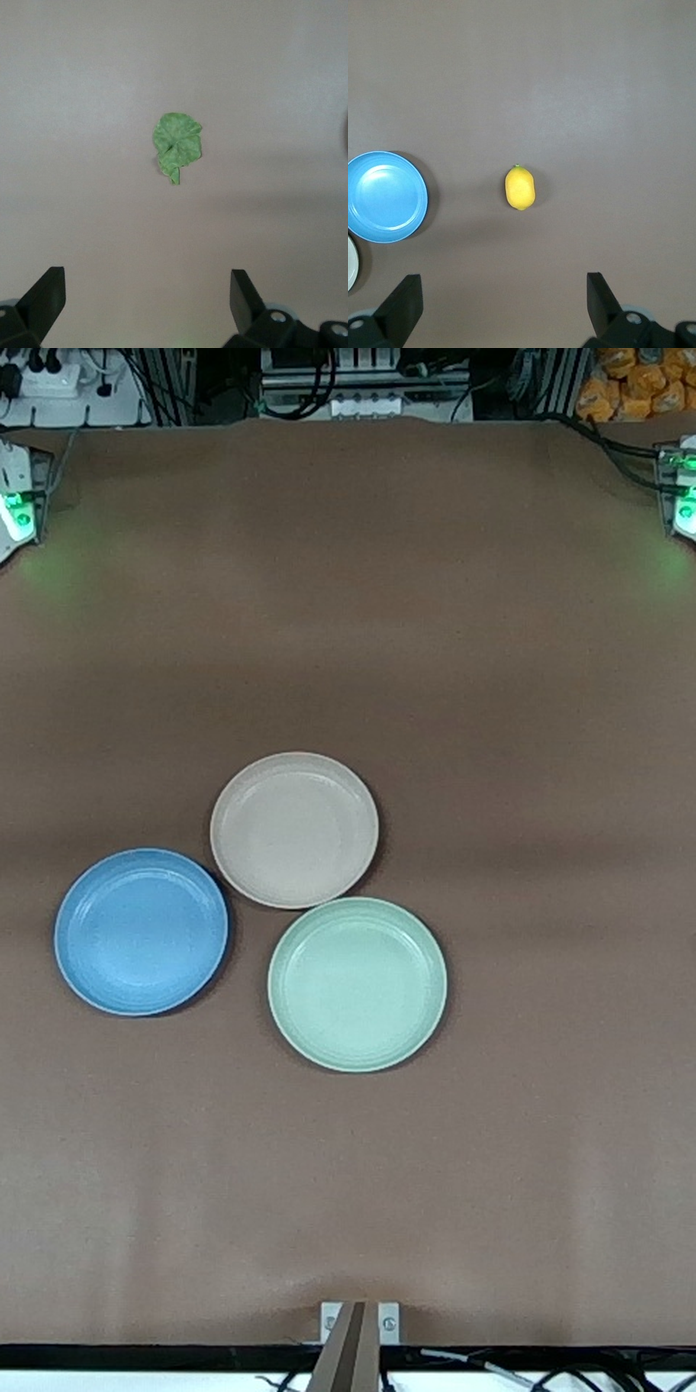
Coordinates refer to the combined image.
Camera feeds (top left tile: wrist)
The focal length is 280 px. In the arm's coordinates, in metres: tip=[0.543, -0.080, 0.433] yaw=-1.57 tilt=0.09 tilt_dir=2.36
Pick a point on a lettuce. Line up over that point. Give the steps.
Lettuce: pixel (177, 143)
Going straight down, the gripper lands at: (174, 175)
Gap right in the image ≈ 0.008 m
Gap up in the image ≈ 0.068 m
Image right, in the arm's axes = (cos(yaw), sin(yaw)) = (cos(-1.57), sin(-1.57)) = (0.001, -1.000)
Image up, in the arm's axes = (-sin(yaw), cos(yaw)) = (1.000, 0.001)
Move = gap right × image right + gap up × image up = 0.008 × (0.001, -1.000) + 0.068 × (1.000, 0.001) = (0.068, -0.008) m
Goal = tip + move = (0.543, -0.080) + (0.068, -0.008) = (0.611, -0.088) m
Distance to move = √(0.068² + (-0.008)²) = 0.068 m
Already lined up (within 0.02 m)? 0.068 ≥ 0.02, so no
